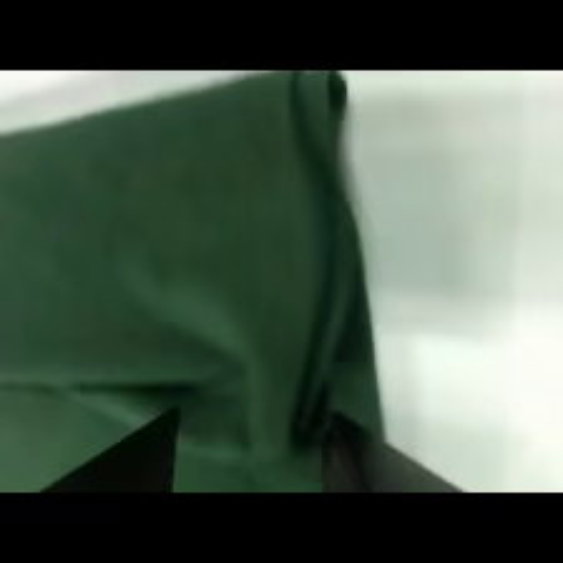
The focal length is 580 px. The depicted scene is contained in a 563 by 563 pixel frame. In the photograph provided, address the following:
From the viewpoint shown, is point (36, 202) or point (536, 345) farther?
point (36, 202)

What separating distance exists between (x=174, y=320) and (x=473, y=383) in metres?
0.106

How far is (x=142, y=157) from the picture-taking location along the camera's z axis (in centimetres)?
19.3

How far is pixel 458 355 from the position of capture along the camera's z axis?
170 millimetres

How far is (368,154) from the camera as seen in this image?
0.157 metres

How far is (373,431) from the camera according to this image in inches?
7.80

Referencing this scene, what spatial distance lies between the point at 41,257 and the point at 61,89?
0.068 m

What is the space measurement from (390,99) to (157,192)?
0.276 ft

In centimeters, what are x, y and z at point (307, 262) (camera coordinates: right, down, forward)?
(2.0, -1.6, 18.0)

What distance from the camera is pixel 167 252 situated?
20.5 centimetres

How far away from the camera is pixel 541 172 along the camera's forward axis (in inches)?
5.42

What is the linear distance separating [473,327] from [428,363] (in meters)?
0.019

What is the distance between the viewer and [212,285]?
7.90 inches

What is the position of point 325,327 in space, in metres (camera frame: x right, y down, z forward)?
(0.027, 0.005, 0.190)

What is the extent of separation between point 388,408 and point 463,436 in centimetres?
2.4

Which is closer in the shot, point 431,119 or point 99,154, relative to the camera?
point 431,119

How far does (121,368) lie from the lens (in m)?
0.238

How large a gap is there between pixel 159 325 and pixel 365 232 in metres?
0.091

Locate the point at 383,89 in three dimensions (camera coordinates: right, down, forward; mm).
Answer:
(36, -57, 148)

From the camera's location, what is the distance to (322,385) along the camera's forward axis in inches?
7.92
